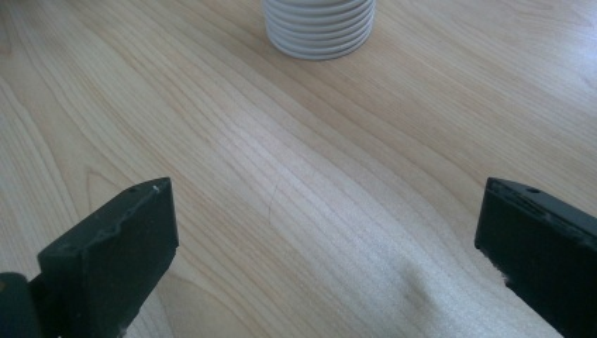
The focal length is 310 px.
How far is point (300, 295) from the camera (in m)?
0.125
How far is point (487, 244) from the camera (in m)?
0.084
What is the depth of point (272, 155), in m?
0.160
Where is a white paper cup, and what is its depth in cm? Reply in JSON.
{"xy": [317, 30], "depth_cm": 17.5}
